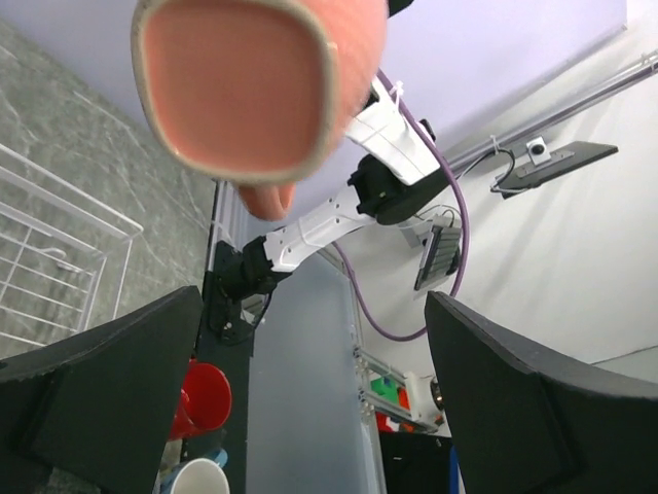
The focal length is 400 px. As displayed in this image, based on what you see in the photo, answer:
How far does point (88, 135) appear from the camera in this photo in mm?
650

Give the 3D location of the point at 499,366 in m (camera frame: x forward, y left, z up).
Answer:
(0.085, -0.037, -0.025)

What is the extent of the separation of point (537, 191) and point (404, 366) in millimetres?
859

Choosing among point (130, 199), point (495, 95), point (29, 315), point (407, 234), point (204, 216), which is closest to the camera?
point (29, 315)

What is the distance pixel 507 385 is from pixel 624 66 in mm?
1016

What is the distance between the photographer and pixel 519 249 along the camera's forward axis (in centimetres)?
136.9

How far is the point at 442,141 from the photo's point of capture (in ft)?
3.111

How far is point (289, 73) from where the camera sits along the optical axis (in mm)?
94

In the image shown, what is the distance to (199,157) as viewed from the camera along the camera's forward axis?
0.335 feet

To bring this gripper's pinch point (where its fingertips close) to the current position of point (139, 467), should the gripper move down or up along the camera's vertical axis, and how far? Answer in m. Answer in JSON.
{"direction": "down", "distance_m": 0.039}

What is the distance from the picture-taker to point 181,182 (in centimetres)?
79.7

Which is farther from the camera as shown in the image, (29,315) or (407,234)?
(407,234)

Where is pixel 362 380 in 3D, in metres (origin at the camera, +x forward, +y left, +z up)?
(1.060, -0.092, -0.344)

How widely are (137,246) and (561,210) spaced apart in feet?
3.947

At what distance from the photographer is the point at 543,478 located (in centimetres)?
7.1

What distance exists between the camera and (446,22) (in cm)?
73.3

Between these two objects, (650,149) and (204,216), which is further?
(650,149)

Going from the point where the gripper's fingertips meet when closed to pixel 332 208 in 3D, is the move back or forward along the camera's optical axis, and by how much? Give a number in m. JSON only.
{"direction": "forward", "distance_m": 0.449}

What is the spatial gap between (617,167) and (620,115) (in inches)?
7.57

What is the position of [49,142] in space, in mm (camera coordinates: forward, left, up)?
(584, 408, 157)

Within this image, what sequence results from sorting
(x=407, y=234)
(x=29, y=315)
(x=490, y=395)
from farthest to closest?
(x=407, y=234)
(x=29, y=315)
(x=490, y=395)

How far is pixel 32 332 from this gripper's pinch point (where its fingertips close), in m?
0.463

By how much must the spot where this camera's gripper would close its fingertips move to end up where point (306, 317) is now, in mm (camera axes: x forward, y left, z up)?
(820, 44, -145)

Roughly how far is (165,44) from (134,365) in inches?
2.99

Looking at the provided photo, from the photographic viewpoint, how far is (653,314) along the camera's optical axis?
183.7 centimetres

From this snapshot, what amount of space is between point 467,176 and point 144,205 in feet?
2.655

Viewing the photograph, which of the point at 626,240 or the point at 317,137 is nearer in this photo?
the point at 317,137
